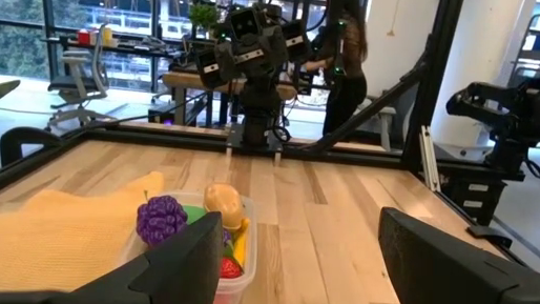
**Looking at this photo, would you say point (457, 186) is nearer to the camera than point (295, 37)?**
No.

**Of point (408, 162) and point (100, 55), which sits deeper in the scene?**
Point (100, 55).

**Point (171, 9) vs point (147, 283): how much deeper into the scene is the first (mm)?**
4064 mm.

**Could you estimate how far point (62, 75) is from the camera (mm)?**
3738 mm.

